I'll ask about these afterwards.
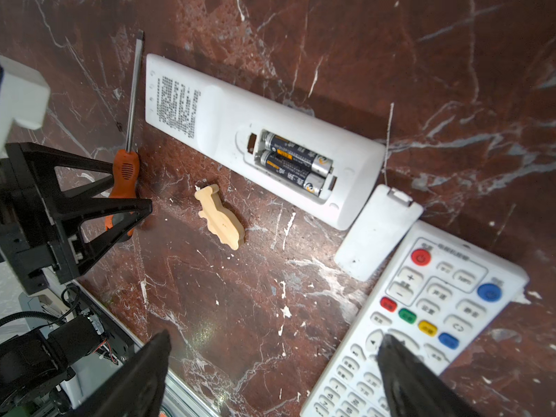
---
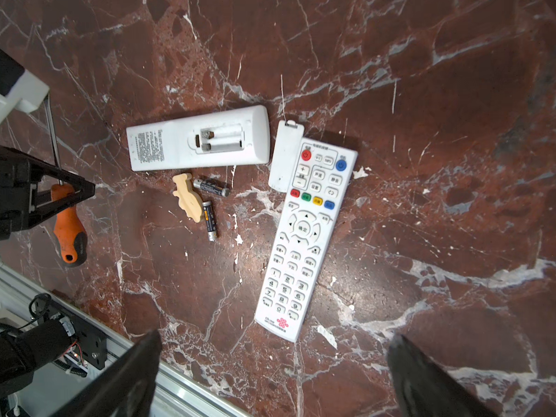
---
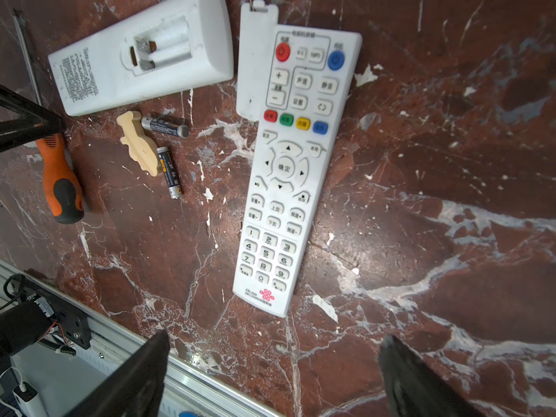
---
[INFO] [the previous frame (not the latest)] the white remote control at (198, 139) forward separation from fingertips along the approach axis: 19 centimeters
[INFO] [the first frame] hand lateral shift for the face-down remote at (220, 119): Left: 3 centimeters
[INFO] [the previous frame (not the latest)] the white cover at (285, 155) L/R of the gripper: Right
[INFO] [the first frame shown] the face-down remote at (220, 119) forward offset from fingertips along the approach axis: 10 centimeters
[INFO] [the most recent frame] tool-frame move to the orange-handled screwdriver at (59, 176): Left: 23 centimeters; up: 0 centimeters; forward: 18 centimeters
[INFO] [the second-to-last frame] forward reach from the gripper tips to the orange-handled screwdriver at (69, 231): 18 centimeters
